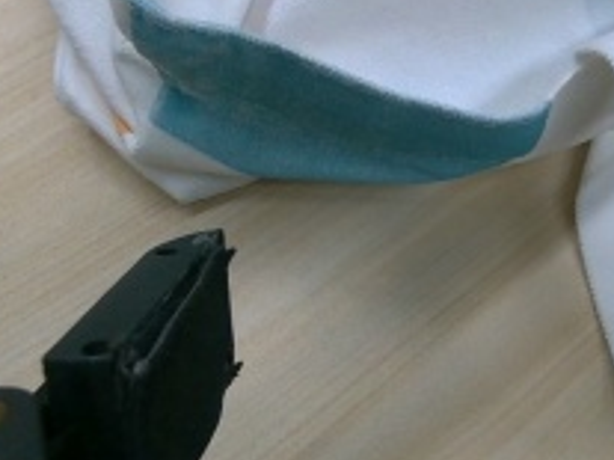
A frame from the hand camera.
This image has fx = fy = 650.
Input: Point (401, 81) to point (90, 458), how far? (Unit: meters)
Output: 0.13
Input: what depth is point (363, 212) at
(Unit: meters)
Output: 0.19
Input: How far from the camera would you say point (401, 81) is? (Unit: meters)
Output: 0.17
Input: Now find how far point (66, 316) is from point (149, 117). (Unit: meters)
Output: 0.06
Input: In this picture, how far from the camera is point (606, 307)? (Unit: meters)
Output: 0.17
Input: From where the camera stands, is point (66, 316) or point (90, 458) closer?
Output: point (90, 458)
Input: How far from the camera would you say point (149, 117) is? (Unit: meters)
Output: 0.16
